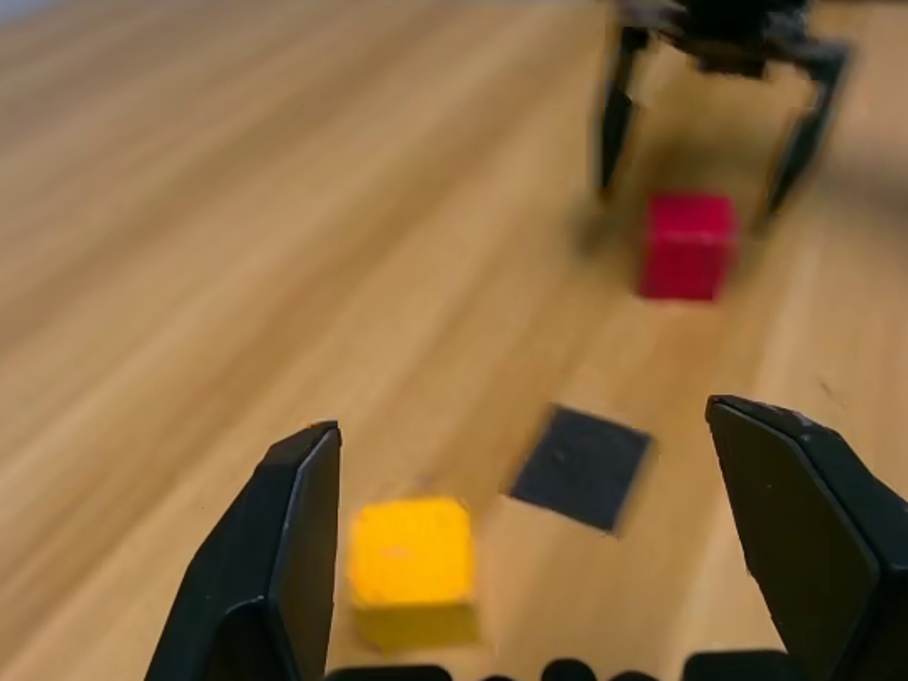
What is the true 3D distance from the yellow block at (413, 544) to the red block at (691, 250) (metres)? about 0.207 metres
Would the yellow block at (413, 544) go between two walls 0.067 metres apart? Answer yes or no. yes
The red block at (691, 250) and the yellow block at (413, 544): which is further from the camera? the red block
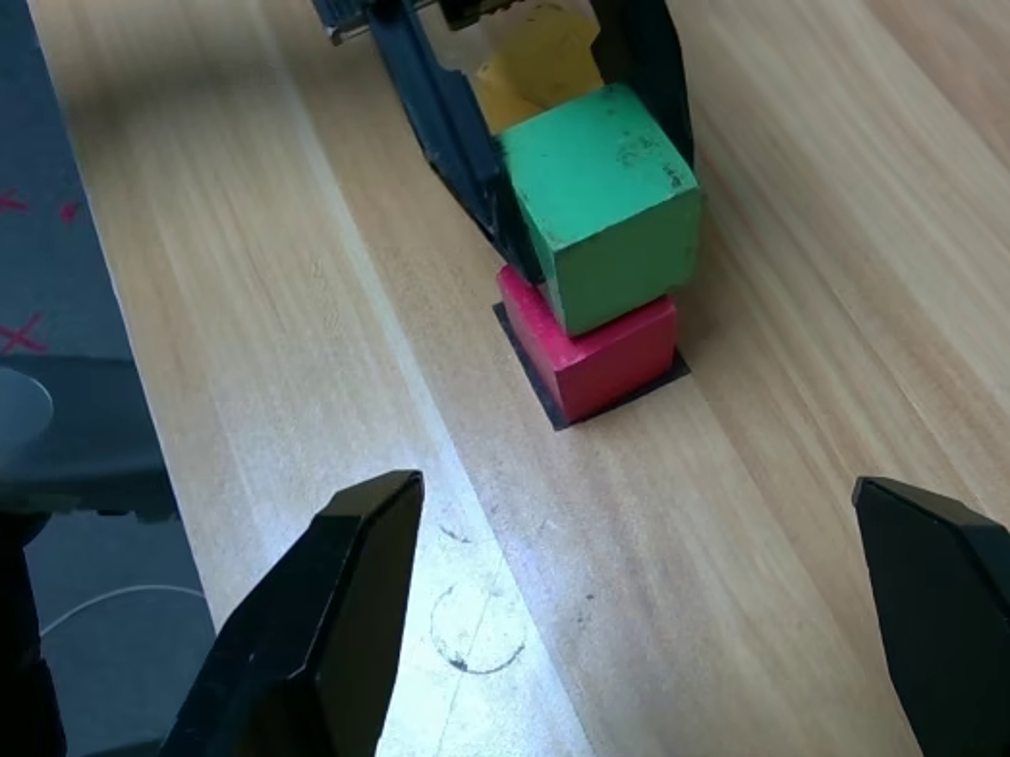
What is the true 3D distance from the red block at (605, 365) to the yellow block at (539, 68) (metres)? about 0.110 metres
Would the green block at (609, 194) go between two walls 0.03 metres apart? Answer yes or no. no
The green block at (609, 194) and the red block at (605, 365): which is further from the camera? the red block
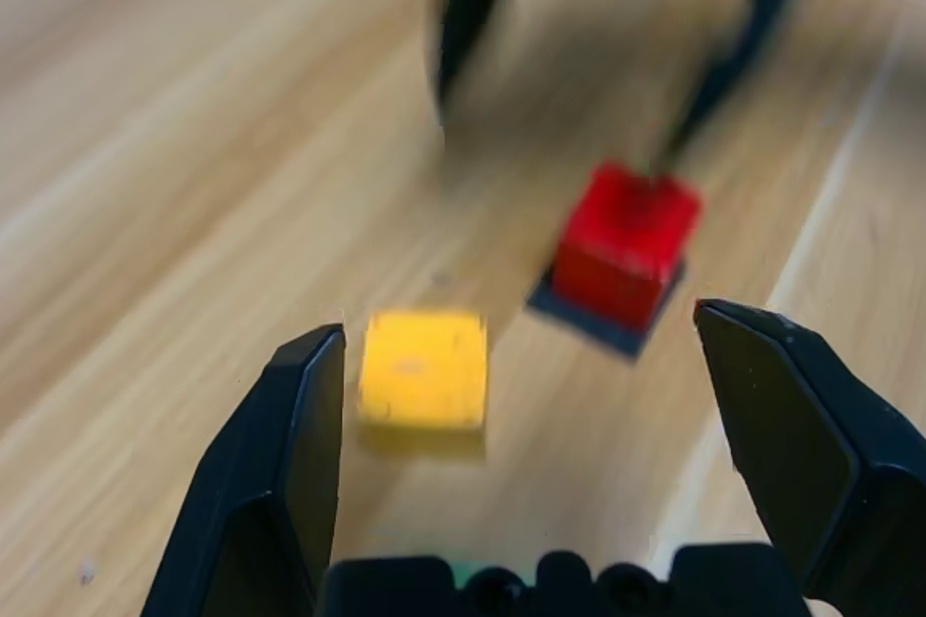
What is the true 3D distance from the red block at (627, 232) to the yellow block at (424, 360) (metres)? about 0.088 metres
